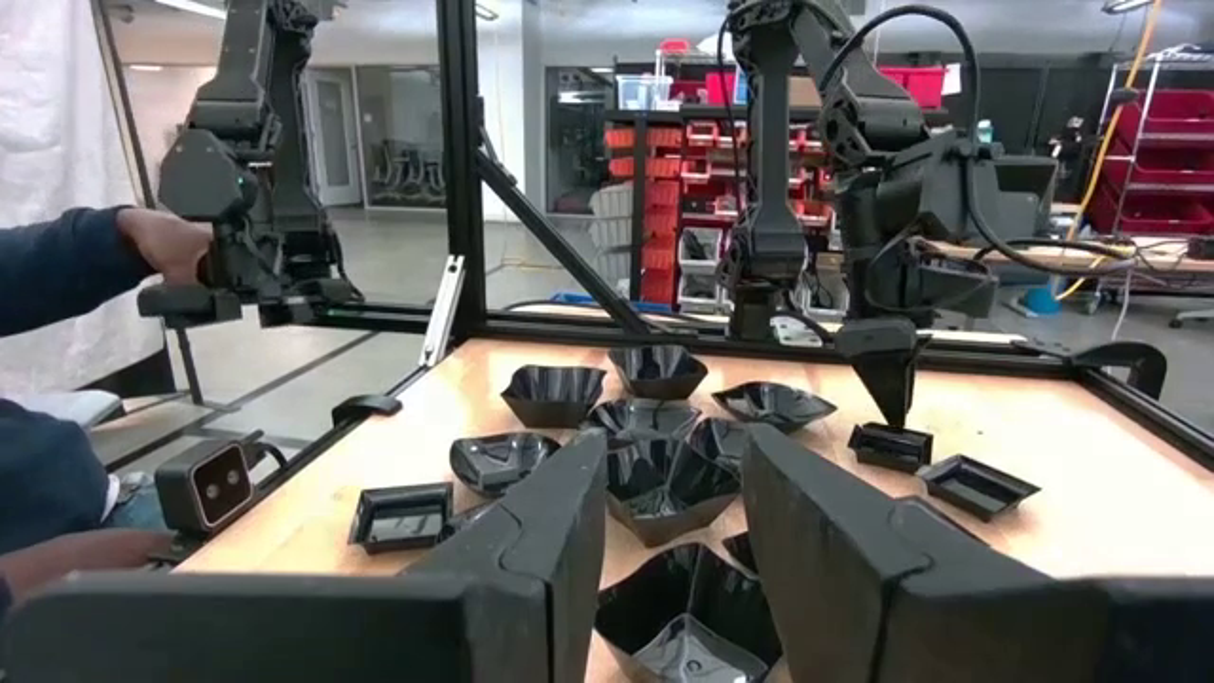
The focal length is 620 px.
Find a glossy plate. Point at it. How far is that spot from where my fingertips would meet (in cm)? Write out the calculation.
Where the fingertips would meet: pixel (671, 452), depth ≈ 10.9 cm
Glossy plate: pixel (761, 401), depth ≈ 59.2 cm
Ahead = object depth − fingertip depth = 59.2 − 10.9 = 48.3 cm
Right of the fingertips ≈ 13.3 cm
Down from the fingertips ≈ 3.4 cm
Distance = √(ahead² + right² + down²) = √(48.3² + 13.3² + 3.4²) = 50.2 cm
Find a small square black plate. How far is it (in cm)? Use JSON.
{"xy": [968, 482], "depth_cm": 46.3}
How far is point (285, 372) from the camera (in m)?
3.139
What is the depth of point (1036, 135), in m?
3.617
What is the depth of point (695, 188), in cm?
293.9
